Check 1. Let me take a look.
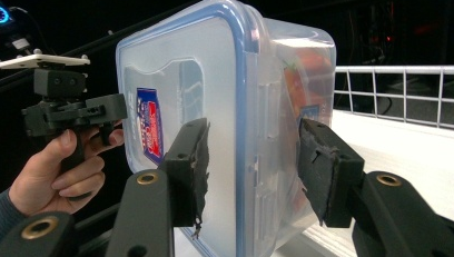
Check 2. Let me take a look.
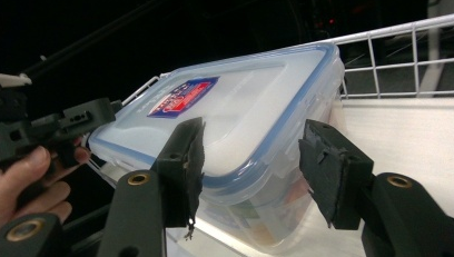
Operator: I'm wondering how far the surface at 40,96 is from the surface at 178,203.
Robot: 1136 millimetres
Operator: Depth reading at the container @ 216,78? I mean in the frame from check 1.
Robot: 97 millimetres
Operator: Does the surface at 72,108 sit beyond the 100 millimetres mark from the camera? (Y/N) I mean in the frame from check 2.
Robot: Y
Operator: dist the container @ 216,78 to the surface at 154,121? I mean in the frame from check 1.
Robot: 116 millimetres
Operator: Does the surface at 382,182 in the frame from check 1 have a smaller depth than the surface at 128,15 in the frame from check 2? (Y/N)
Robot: Y
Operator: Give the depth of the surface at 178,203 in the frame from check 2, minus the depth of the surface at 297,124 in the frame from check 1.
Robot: -36 millimetres
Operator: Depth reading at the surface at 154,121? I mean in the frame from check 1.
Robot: 198 millimetres
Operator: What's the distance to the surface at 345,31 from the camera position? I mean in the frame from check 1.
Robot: 1168 millimetres
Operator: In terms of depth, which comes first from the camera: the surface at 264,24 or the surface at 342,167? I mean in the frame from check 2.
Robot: the surface at 342,167
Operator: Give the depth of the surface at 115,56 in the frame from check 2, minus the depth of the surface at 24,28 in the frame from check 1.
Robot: 229 millimetres
